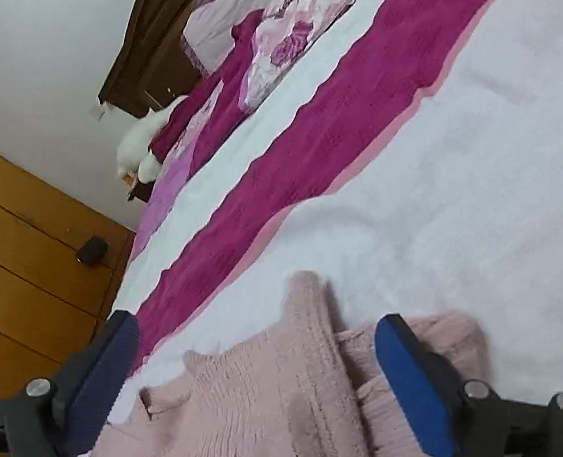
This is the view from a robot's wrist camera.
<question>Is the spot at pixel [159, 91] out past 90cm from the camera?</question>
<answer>yep</answer>
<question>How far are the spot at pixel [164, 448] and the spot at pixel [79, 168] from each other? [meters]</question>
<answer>2.326m</answer>
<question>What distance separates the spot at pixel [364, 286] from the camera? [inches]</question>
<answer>6.3in</answer>
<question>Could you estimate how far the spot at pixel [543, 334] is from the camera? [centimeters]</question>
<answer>8.1cm</answer>
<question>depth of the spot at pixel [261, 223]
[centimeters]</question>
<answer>29.5cm</answer>
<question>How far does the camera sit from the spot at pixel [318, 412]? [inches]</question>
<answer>5.3in</answer>
